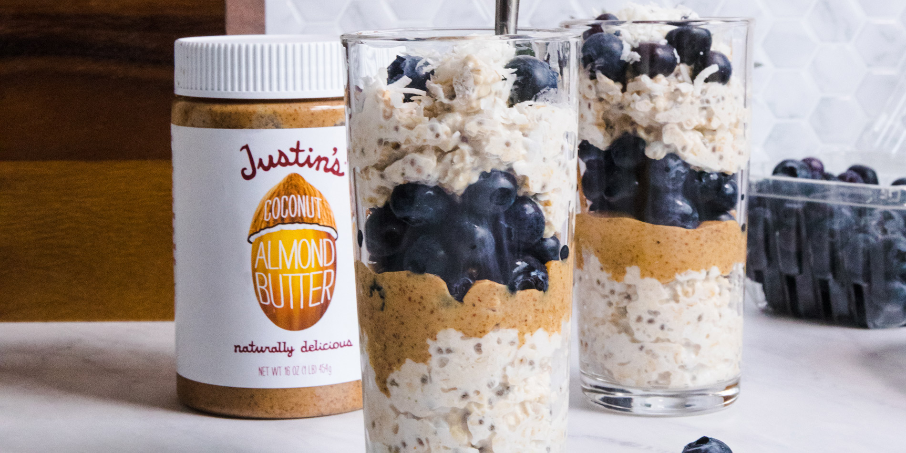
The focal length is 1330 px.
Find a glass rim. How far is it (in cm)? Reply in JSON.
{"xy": [458, 35], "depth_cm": 38.2}
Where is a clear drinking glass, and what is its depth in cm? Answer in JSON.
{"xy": [661, 212], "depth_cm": 46.6}
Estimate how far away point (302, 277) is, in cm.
46.4
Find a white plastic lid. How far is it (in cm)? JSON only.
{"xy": [260, 67], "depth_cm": 45.9}
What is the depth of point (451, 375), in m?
0.380
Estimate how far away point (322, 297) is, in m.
0.469
